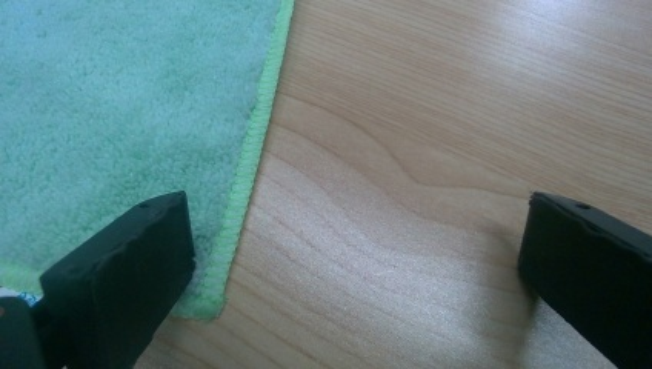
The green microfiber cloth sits 12.0 cm from the camera.
